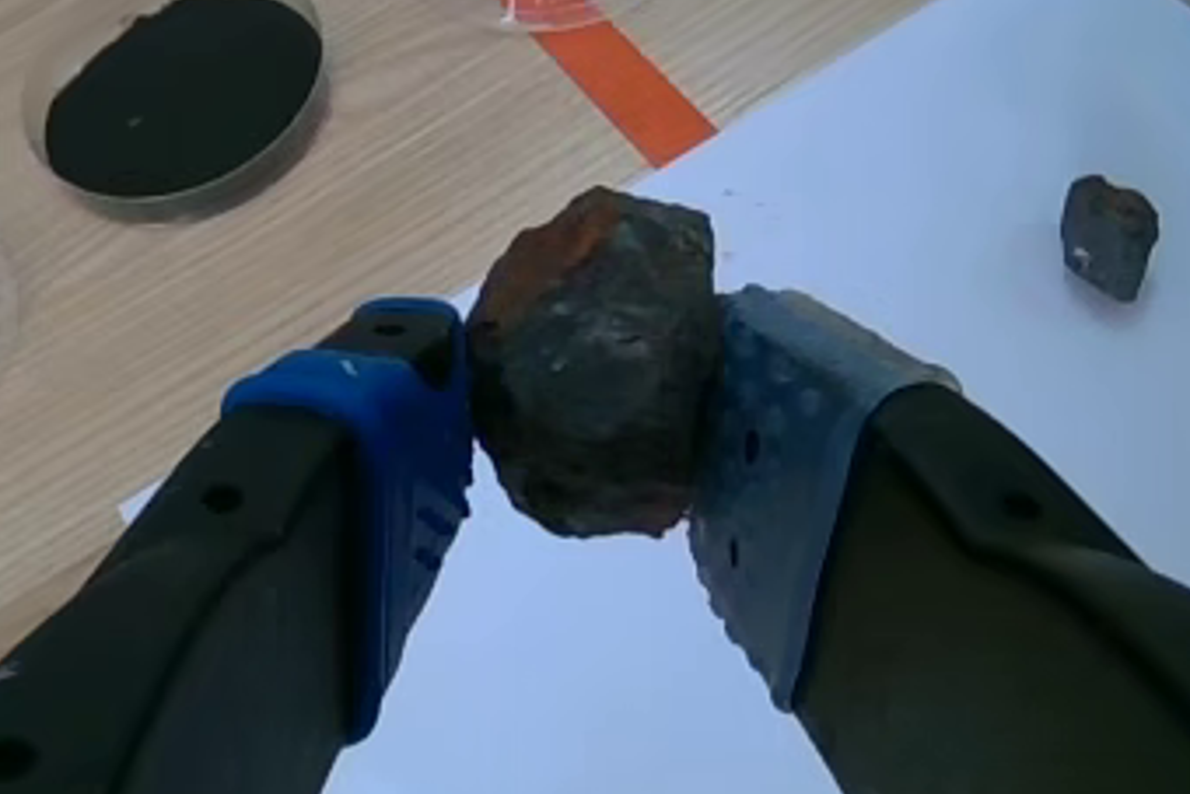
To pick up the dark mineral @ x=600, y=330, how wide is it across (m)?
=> 0.023 metres
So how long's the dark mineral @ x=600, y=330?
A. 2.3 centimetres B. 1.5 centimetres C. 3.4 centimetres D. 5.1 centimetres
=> C
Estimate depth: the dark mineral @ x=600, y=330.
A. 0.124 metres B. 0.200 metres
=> A
